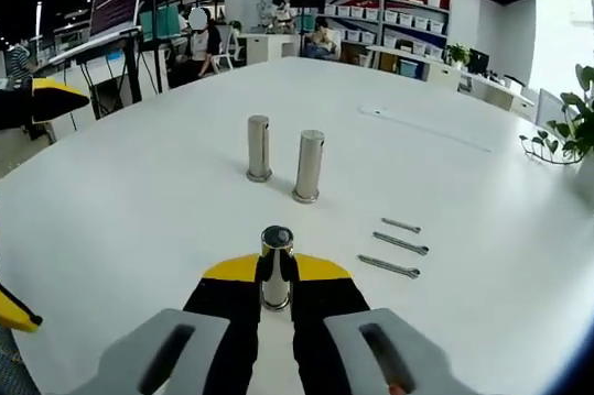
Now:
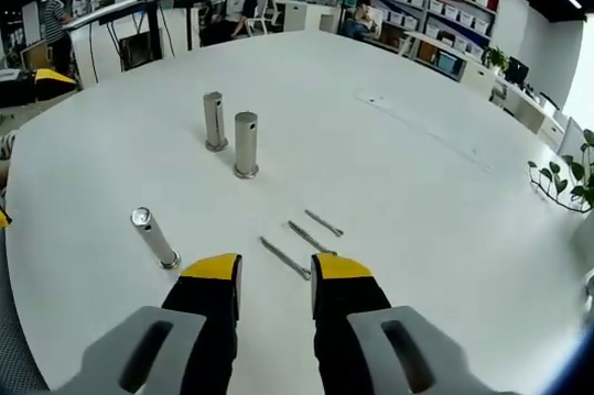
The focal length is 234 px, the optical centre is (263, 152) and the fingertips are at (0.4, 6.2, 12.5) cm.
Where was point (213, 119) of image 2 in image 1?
[258, 145]
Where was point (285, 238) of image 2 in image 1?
[377, 248]
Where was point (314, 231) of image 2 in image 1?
[399, 234]
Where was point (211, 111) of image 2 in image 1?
[256, 136]
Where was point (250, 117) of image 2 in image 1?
[317, 134]
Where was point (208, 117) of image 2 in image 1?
[252, 143]
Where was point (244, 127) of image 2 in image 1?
[312, 145]
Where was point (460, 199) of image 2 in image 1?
[483, 180]
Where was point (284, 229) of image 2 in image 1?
[373, 240]
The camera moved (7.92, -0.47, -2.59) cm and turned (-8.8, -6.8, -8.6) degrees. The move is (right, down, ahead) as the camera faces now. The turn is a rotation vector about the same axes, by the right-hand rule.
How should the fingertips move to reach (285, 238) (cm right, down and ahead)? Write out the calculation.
In image 1: (377, 248)
Lens distortion: too large to triangulate
Estimated depth ≈ 18.2 cm
Right of the camera ≈ 1.9 cm
Down from the camera ≈ 7.0 cm
Offset = (right, down, depth) − fingertips = (1.9, 7.0, 18.2) − (0.4, 6.2, 12.5) = (1.5, 0.8, 5.7) cm
Is that point where the fingertips would close? no
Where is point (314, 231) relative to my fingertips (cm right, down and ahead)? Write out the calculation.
In image 1: (399, 234)
Lens distortion: too large to triangulate
Estimated depth ≈ 18.7 cm
Right of the camera ≈ 4.4 cm
Down from the camera ≈ 6.6 cm
Offset = (right, down, depth) − fingertips = (4.4, 6.6, 18.7) − (0.4, 6.2, 12.5) = (4.0, 0.4, 6.2) cm
Is that point where the fingertips would close? no
